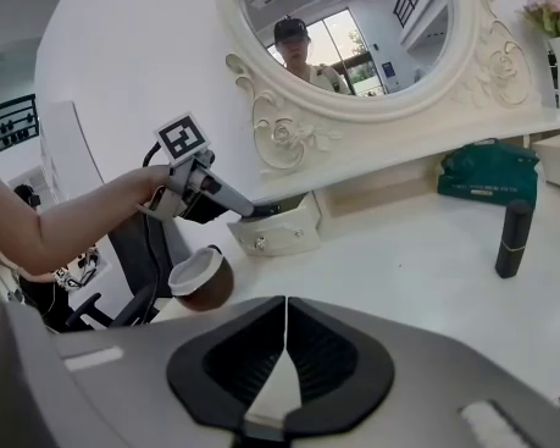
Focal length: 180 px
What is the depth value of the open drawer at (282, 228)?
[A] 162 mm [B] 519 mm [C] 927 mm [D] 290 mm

D

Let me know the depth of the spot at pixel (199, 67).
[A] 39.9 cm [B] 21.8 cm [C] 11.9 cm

A

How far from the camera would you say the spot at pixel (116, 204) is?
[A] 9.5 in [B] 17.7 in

A

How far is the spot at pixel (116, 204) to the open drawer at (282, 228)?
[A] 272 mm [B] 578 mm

A

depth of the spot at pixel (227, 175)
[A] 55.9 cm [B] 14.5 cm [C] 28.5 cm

A

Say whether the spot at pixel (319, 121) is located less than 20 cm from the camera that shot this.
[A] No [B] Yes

A

